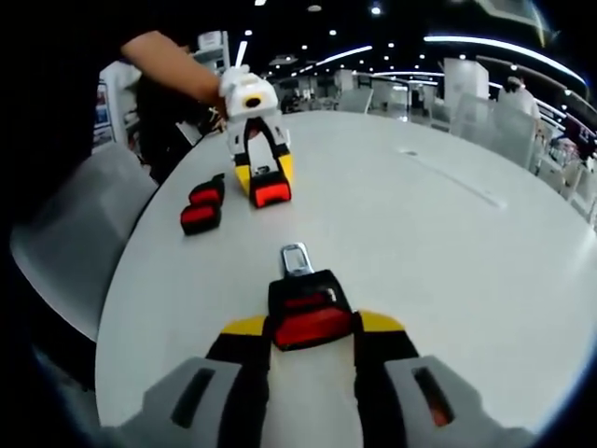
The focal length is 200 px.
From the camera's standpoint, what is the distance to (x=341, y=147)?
453mm

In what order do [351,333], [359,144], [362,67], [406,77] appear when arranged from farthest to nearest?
[362,67], [406,77], [359,144], [351,333]

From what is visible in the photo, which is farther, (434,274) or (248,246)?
(248,246)

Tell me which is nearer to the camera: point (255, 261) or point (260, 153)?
point (255, 261)

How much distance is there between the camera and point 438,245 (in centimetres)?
17.4

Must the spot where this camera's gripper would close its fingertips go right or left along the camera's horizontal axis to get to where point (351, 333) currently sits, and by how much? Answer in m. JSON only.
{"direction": "right", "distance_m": 0.025}

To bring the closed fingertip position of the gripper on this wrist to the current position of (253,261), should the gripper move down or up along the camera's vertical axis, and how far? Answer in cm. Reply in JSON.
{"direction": "up", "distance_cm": 3.0}

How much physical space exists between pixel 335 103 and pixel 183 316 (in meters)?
5.689

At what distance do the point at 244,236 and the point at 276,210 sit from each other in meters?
0.058

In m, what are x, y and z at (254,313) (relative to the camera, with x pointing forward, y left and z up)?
(0.139, 0.039, -0.065)

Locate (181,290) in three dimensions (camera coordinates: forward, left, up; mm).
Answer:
(157, 118, -60)

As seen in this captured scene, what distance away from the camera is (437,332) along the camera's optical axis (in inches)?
4.18

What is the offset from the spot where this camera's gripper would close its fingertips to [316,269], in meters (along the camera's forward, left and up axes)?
(0.044, -0.007, 0.027)

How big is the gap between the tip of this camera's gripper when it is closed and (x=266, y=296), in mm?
44

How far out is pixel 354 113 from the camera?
1.152 meters

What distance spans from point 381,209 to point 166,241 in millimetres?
289

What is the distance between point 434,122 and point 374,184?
2.945 m

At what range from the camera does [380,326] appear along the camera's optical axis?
0.086 m

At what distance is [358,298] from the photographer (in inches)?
5.60

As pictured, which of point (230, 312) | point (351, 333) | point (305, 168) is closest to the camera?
point (351, 333)

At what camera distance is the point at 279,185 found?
0.242 metres

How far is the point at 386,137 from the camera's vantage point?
52.8cm

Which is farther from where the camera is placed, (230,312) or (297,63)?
(297,63)

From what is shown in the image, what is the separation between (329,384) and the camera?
0.092 meters

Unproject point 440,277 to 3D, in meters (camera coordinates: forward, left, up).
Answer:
(0.143, -0.123, -0.044)

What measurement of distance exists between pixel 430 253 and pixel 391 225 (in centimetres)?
5.7

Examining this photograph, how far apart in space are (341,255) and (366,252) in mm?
24
